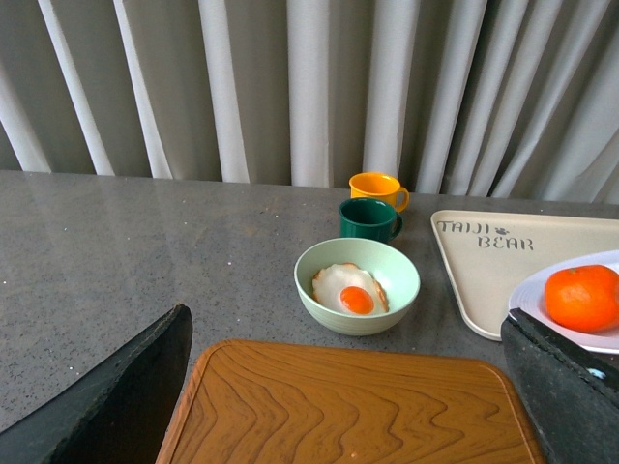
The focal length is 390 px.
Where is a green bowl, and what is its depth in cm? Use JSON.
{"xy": [394, 271], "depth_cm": 43.6}
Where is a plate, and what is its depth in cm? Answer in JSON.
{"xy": [527, 297], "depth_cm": 45.4}
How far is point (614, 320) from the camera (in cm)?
39.0
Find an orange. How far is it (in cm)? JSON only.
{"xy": [581, 295], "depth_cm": 38.6}
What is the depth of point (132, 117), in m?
0.698
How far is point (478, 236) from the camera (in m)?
0.565
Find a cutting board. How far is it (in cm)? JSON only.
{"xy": [261, 401], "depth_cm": 31.9}
